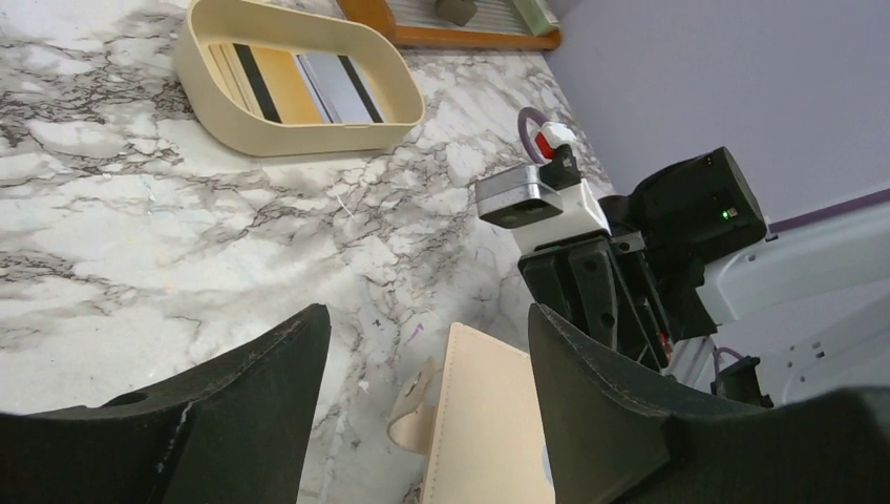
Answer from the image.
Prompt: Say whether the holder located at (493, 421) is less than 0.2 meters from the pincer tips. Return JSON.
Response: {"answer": true}

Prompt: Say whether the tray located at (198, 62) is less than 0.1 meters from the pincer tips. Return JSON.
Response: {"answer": false}

